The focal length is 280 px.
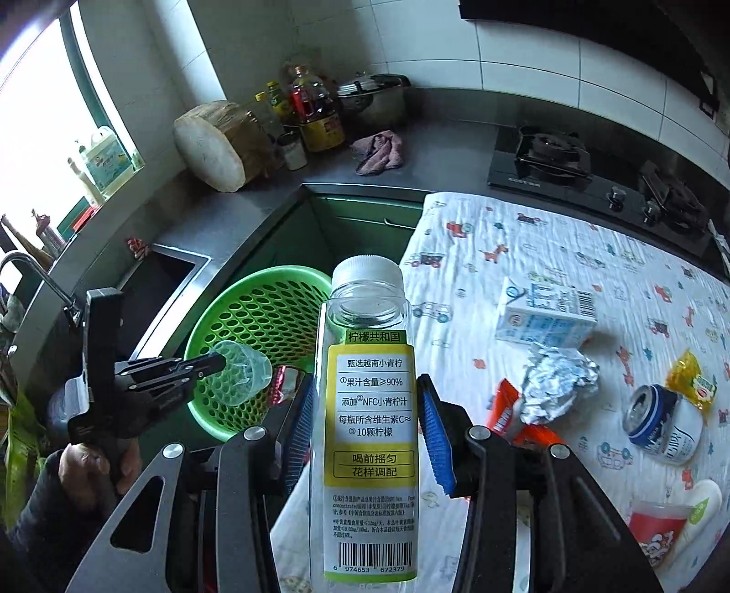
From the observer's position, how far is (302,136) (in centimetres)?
67.5

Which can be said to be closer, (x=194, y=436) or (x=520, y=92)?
(x=194, y=436)

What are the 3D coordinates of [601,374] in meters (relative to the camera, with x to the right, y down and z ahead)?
(0.268, 0.072, 0.227)

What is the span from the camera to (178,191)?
75.5 cm

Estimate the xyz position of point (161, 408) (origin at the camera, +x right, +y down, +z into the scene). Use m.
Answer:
(-0.146, 0.071, 0.154)

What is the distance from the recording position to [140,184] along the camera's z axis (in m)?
0.631

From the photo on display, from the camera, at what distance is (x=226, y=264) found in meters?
0.517

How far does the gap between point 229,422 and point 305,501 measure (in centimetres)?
17.5

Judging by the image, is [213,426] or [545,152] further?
[545,152]

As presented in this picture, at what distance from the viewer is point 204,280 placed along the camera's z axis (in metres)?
0.499

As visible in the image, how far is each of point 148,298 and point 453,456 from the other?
3.010ft

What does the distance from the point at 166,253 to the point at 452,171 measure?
0.755m

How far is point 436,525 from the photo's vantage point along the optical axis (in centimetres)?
19.4

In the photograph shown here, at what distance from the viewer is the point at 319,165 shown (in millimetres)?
683

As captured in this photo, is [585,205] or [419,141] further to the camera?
[419,141]

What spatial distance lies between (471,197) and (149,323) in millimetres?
914

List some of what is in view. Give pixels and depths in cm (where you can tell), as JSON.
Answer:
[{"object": "cartoon-printed cloth", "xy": [570, 256], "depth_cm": 32.9}, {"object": "round wooden chopping block", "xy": [215, 146], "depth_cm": 56.7}, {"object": "dark grey L-shaped counter", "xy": [438, 151], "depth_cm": 61.2}, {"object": "black gas hob", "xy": [589, 178], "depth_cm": 44.6}, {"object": "clear empty juice bottle", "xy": [370, 411]}, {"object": "lidded pot", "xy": [374, 98], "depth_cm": 64.3}]

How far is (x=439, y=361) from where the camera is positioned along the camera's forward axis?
29.2 cm
